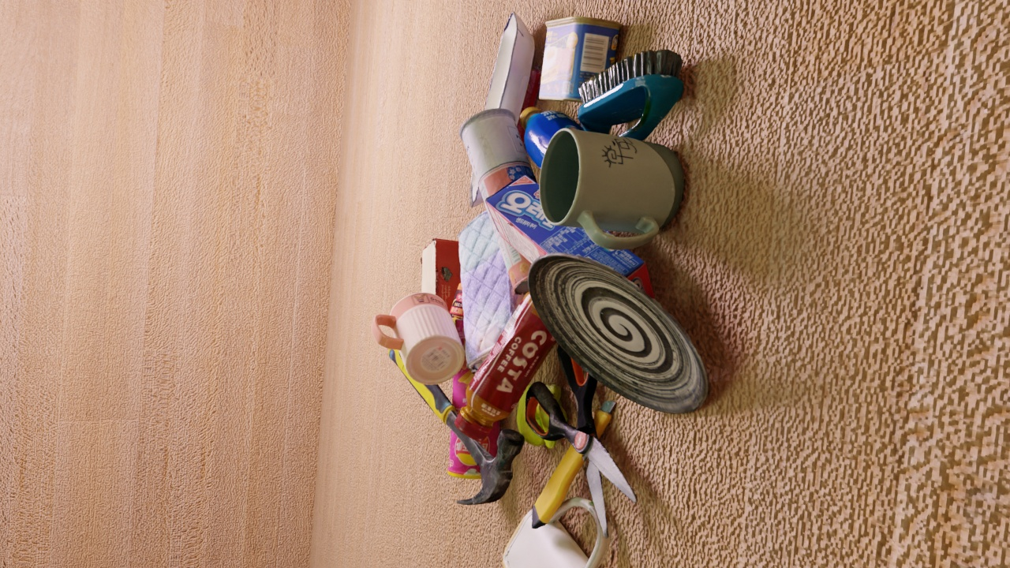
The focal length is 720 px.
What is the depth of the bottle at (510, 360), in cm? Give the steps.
Edges: (539, 318), (466, 435)
True size across the line of sight ≈ 15.2 cm
Size in pixels = √((539 − 466)² + (435 − 318)²) = 138 px
Distance = focal length × true size ÷ size in pixels = 720 × 15.2 ÷ 138 = 79.3 cm
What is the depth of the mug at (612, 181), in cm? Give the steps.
Edges: (539, 186), (684, 186)
True size across the line of sight ≈ 12.6 cm
Size in pixels = 684 − 539 = 145 px
Distance = focal length × true size ÷ size in pixels = 720 × 12.6 ÷ 145 = 62.6 cm
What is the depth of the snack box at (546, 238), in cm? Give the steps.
Edges: (502, 188), (652, 296)
True size across the line of sight ≈ 18.0 cm
Size in pixels = √((652 − 502)² + (296 − 188)²) = 185 px
Distance = focal length × true size ÷ size in pixels = 720 × 18.0 ÷ 185 = 70.1 cm
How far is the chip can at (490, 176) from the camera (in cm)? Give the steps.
Edges: (491, 109), (519, 294)
True size across the line of sight ≈ 21.9 cm
Size in pixels = √((519 − 491)² + (294 − 109)²) = 187 px
Distance = focal length × true size ÷ size in pixels = 720 × 21.9 ÷ 187 = 84.3 cm
